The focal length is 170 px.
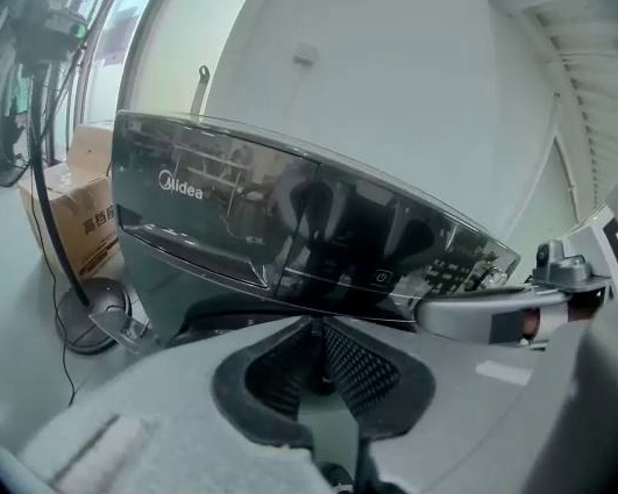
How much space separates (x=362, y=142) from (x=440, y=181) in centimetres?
53.5

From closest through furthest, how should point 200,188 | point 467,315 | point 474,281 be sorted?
point 467,315 < point 200,188 < point 474,281

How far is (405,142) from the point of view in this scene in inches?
28.49

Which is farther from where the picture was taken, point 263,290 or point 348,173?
point 263,290

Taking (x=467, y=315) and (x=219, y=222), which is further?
(x=219, y=222)

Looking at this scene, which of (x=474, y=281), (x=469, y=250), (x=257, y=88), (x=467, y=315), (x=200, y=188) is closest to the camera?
(x=467, y=315)

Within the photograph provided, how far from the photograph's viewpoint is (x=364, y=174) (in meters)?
0.109

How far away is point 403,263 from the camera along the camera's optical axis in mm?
146

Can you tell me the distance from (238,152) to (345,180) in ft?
0.242

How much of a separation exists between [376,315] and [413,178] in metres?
0.922

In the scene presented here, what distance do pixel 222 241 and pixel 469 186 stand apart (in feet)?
4.419

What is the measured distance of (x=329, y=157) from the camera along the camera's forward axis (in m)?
0.106

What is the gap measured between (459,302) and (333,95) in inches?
34.72

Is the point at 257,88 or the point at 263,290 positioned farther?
the point at 257,88

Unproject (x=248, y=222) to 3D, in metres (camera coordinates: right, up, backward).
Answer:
(-0.045, 0.018, -0.127)

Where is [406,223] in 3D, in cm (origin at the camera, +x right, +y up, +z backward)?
(7.6, 1.7, -12.6)

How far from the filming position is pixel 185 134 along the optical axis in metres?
0.095

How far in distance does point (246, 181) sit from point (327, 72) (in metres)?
0.853

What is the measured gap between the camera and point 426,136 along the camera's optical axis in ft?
2.302

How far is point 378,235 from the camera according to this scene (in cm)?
13.1

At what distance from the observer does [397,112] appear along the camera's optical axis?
64.6 centimetres

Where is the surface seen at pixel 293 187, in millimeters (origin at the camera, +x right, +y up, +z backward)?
(-10, 40, -113)

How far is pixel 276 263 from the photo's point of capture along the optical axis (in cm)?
14.6
